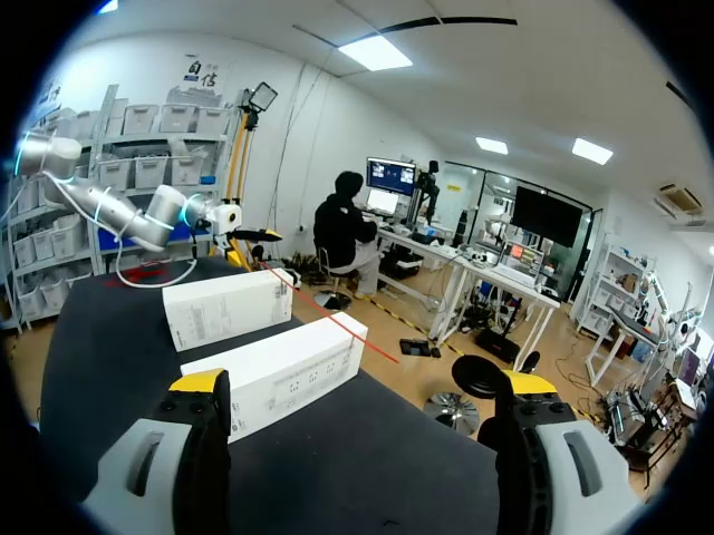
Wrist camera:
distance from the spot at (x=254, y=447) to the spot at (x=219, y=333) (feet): 0.8
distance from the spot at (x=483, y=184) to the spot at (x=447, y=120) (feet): 8.3
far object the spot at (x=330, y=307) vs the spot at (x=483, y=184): spot at (x=483, y=184)
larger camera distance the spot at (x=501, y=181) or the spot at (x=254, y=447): spot at (x=501, y=181)
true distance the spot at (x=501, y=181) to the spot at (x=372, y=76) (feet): 14.4
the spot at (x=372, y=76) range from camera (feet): 7.4
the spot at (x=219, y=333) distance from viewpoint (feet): 1.3
